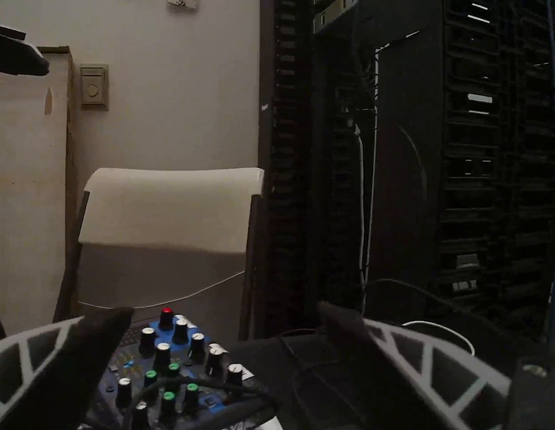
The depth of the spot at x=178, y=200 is 842 mm.
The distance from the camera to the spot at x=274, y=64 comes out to 1053 mm.
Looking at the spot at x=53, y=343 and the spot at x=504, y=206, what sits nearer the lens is the spot at x=53, y=343.
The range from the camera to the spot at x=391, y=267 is 555 mm.
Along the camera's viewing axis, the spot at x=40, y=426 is 64 mm out.
